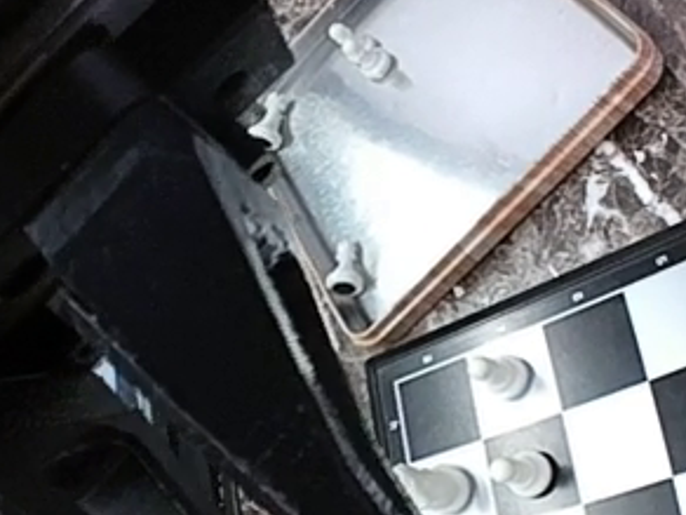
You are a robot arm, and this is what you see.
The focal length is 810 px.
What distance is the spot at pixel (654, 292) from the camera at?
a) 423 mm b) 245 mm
b
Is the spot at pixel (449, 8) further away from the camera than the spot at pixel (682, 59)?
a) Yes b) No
a
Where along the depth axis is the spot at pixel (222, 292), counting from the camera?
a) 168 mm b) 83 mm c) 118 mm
b
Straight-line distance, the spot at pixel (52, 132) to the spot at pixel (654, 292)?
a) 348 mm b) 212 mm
b
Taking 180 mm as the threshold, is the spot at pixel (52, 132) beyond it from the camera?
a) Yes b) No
b
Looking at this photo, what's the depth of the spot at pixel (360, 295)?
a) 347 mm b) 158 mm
a
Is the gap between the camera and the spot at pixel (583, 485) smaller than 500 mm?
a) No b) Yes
b
